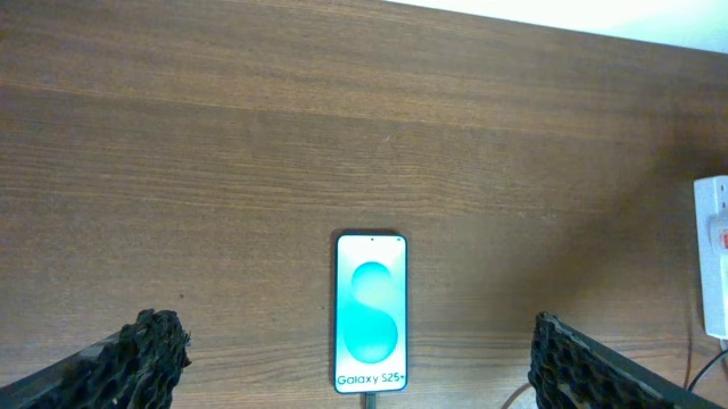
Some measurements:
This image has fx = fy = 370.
How far must the end effector move forward until its tips are level with the phone? Measure in millimetres.
=> 213 millimetres
Please report the left/right offset of the phone from the gripper. Measure in millimetres.
=> 6 millimetres right
